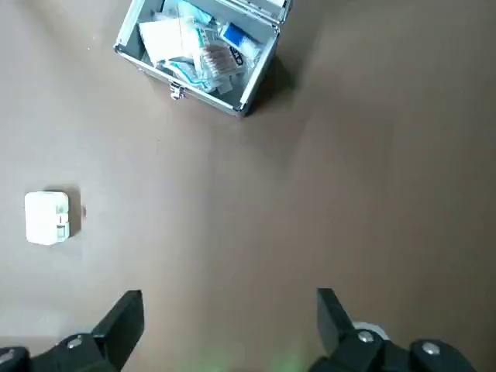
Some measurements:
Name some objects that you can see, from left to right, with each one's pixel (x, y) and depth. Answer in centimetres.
- white plastic box: [47, 223]; 64.6 cm
- clear plastic bag: [184, 70]; 54.0 cm
- clear plastic bag: [213, 58]; 57.1 cm

